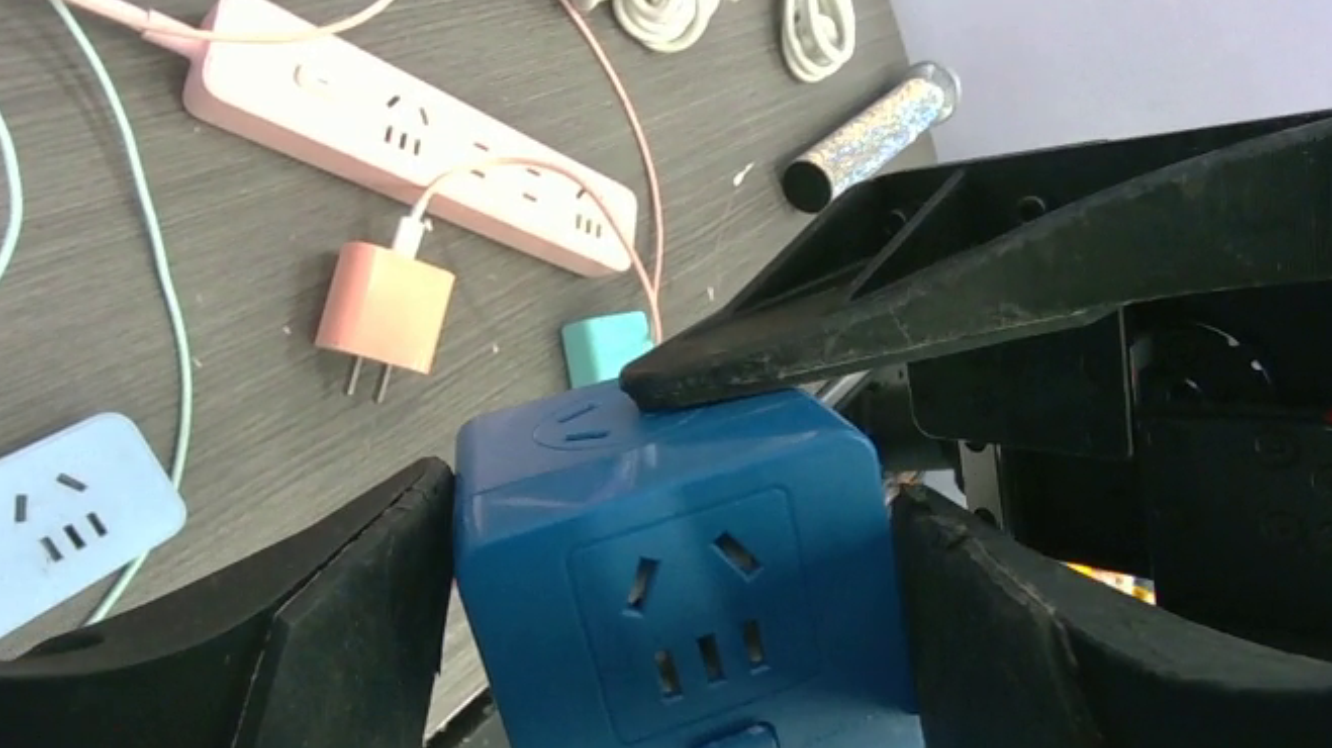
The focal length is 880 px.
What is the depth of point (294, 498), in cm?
32.8
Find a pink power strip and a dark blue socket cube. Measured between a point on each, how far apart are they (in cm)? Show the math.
Pink power strip: at (312, 98), depth ≈ 32.2 cm
Dark blue socket cube: at (680, 577), depth ≈ 11.5 cm
Difference across the image ≈ 19.1 cm
Depth difference = 32.2 − 11.5 = 20.7 cm
Distance = √(difference across the image² + depth difference²) = √(19.1² + 20.7²) = 28.2 cm
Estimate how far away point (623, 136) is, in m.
0.48
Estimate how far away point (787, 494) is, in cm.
11.7
